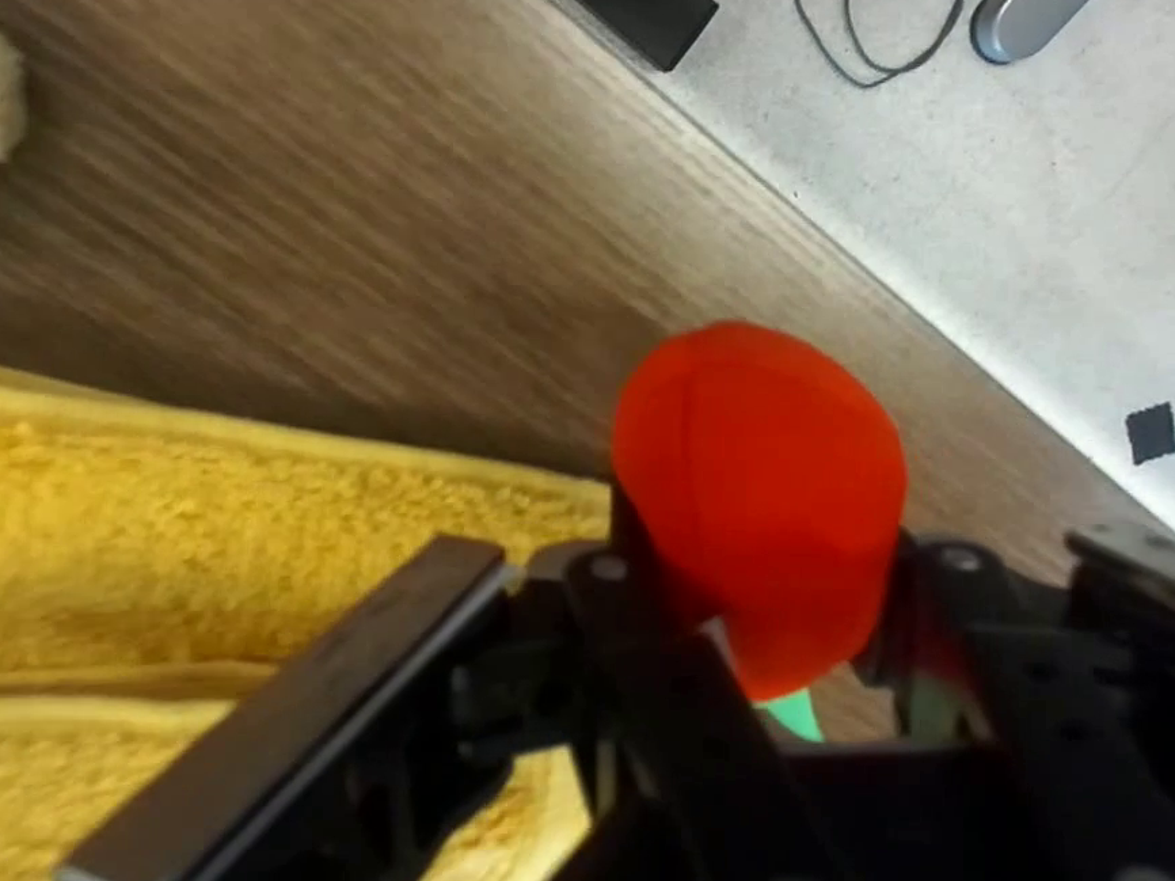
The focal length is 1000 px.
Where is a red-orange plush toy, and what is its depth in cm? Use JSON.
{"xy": [761, 459], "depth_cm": 13.7}
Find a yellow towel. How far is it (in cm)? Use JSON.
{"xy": [67, 528], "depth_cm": 17.2}
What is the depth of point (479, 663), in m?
0.12
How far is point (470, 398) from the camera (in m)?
0.18
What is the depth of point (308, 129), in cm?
16.5
